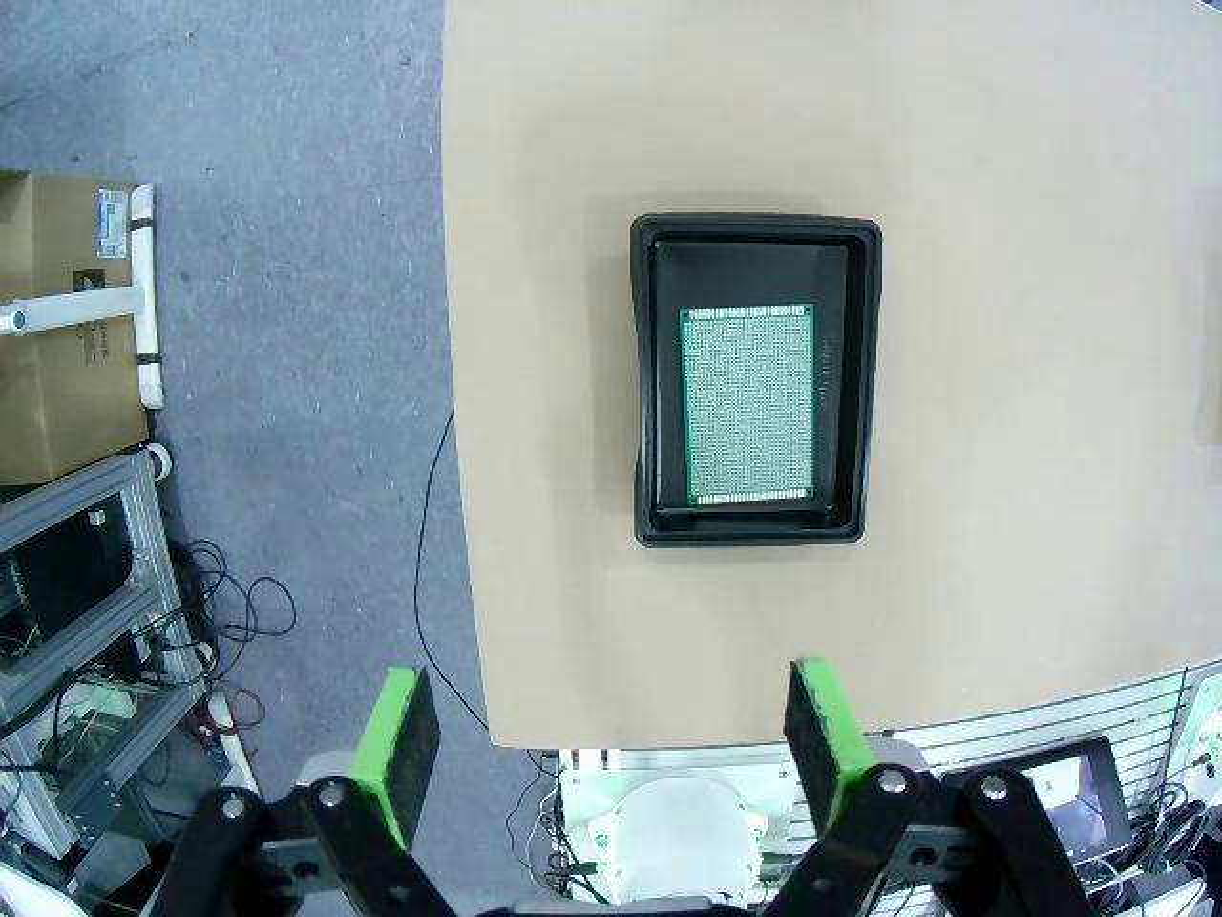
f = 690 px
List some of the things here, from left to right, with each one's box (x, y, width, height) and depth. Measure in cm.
- cardboard box: [0, 170, 149, 315], 103.2 cm
- white pipe: [0, 287, 145, 49], 84.7 cm
- aluminum frame: [0, 451, 204, 405], 88.6 cm
- white pipe: [130, 185, 34, 224], 121.4 cm
- white pipe: [208, 690, 54, 107], 155.0 cm
- black plastic tray: [632, 214, 250, 332], 38.1 cm
- green perforated circuit board: [680, 304, 135, 202], 40.0 cm
- black tablet: [943, 737, 189, 127], 61.5 cm

